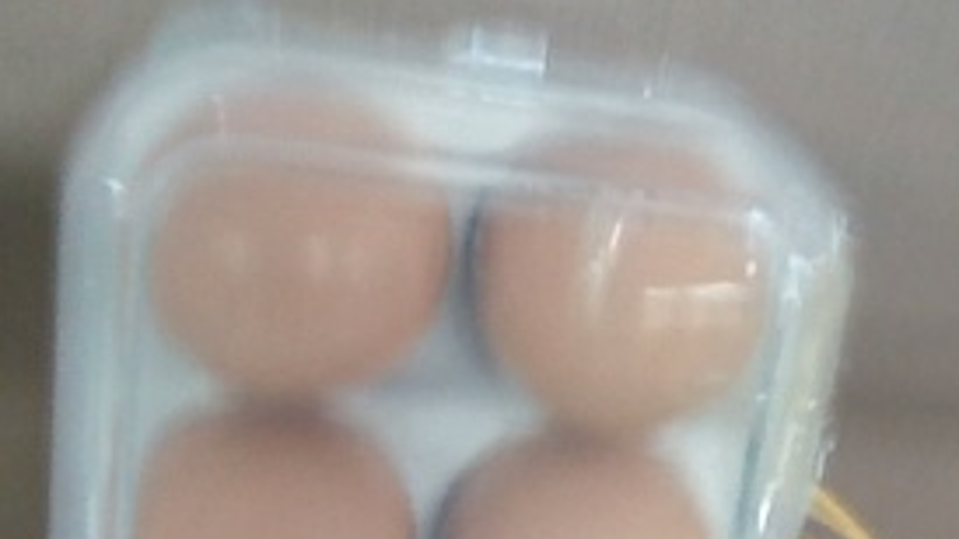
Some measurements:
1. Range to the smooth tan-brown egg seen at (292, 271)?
Approx. 7.0 in
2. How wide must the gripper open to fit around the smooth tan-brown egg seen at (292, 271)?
Approx. 1.5 in
